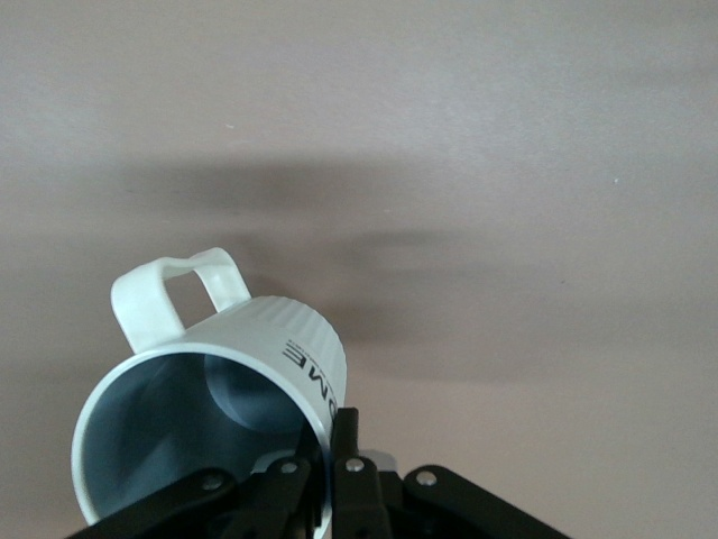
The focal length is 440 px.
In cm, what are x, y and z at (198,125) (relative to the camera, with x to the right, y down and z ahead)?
(-9.7, -8.6, 25.5)

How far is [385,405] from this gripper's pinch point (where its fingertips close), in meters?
0.146

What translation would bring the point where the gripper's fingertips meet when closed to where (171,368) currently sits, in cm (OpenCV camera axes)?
(-7.6, -1.5, 3.3)

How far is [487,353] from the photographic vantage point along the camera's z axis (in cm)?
28.9

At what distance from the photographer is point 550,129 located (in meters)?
0.249

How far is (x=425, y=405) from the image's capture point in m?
0.302

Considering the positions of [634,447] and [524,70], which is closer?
[524,70]

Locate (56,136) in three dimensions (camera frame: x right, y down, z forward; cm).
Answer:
(-18.5, -8.2, 26.0)

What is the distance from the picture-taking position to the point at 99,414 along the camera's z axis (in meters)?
0.148

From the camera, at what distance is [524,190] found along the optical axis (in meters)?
0.259

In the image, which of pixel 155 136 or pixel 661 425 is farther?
pixel 661 425

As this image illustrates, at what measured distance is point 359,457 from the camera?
0.121 metres

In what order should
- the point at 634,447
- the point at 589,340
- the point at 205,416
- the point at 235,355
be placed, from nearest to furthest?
the point at 235,355
the point at 205,416
the point at 589,340
the point at 634,447

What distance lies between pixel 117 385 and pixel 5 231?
204 millimetres

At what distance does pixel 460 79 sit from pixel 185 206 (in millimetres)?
180

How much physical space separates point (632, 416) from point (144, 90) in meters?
0.379

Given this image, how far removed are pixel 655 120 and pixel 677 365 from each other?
16.0 cm

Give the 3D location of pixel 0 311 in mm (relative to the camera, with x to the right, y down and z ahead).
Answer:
(-247, 28, 294)

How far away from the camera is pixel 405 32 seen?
0.780ft

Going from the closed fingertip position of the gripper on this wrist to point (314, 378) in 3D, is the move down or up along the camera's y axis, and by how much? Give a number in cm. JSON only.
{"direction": "up", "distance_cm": 2.2}

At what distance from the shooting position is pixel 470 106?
0.811 feet

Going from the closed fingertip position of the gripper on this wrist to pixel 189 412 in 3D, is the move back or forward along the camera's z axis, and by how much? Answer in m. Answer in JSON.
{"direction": "forward", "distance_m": 0.038}

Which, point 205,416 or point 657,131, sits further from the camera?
point 657,131

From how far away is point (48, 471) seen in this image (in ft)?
1.080

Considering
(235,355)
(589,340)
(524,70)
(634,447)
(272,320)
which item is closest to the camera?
(235,355)

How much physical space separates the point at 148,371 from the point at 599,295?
0.260 metres

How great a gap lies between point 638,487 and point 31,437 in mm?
450
